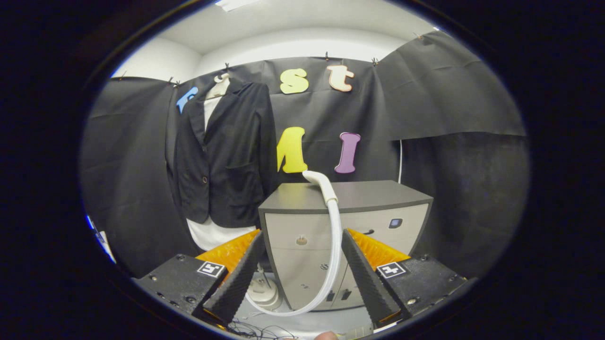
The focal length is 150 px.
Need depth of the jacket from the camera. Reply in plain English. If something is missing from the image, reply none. The image puts the jacket at a depth of 47.0 centimeters.
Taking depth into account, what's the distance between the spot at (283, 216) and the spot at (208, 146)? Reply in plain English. Straight-line distance, the spot at (283, 216) to the spot at (208, 146): 39.3 centimeters.
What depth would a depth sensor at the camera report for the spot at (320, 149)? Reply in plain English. The spot at (320, 149) appears at a camera distance of 98.3 centimeters.
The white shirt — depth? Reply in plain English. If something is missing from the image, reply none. The distance between the lens and the white shirt is 46.3 centimeters.
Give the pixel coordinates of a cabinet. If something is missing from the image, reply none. (378, 195)
